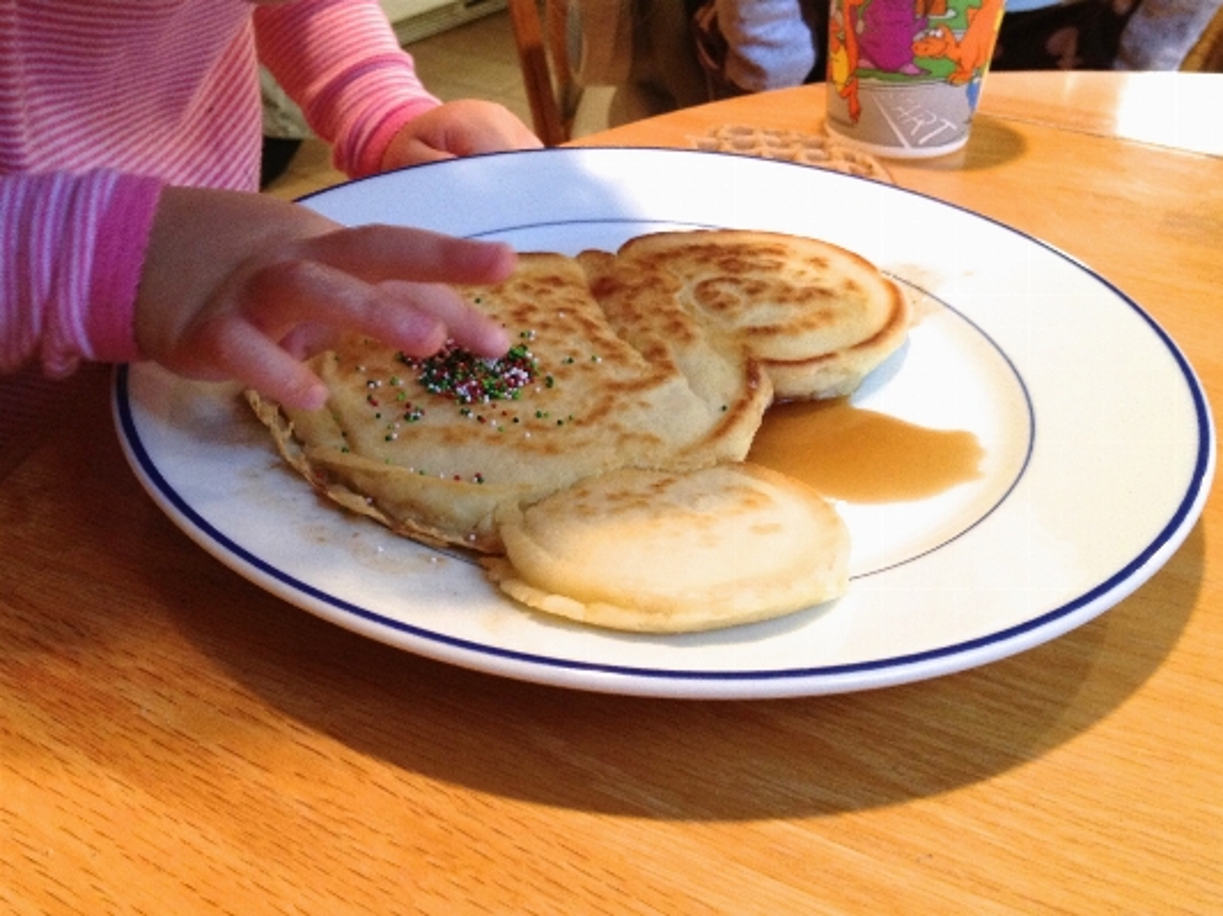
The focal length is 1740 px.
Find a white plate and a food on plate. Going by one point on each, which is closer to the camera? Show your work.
White plate: at (914, 563), depth ≈ 39.3 cm
Food on plate: at (593, 382), depth ≈ 44.4 cm
Comparison: 39.3 < 44.4
Closer to the camera: white plate
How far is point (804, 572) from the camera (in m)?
0.371
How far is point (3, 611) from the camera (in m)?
0.385
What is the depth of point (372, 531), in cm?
39.5
